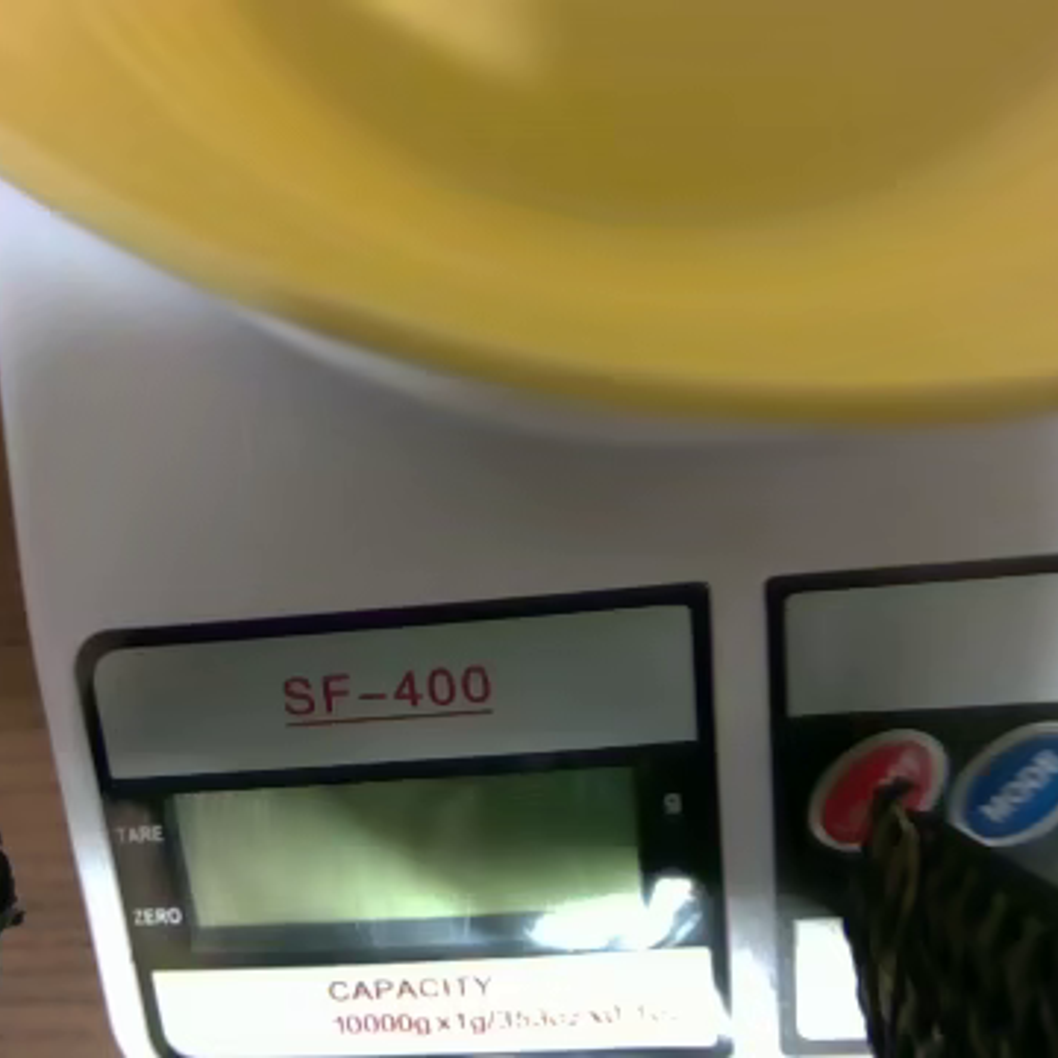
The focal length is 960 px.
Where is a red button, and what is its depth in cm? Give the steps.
Pixel: (900, 753)
Edges: (810, 820), (942, 749)
Size in pixels = sqrt((942 - 810)^2 + (820 - 749)^2) = 150 px
Actual size ≈ 1.5 cm
Distance = focal length * actual size / size in pixels = 960 * 1.5 / 150 = 9.6 cm
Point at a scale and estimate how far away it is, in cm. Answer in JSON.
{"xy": [495, 689], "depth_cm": 10.1}
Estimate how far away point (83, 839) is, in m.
0.109
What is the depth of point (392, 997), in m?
0.110
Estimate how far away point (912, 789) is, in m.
0.099
